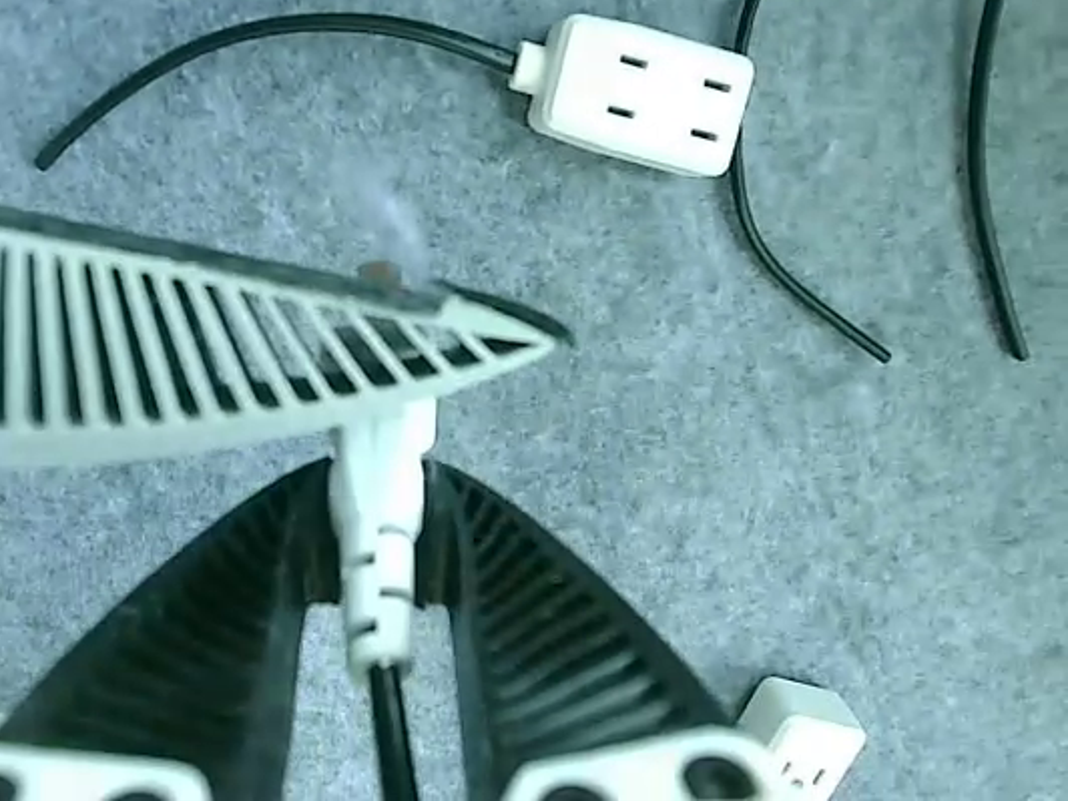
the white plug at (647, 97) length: 5.7 cm.
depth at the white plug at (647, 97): 21.8 cm.
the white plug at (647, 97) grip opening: 3.1 cm.
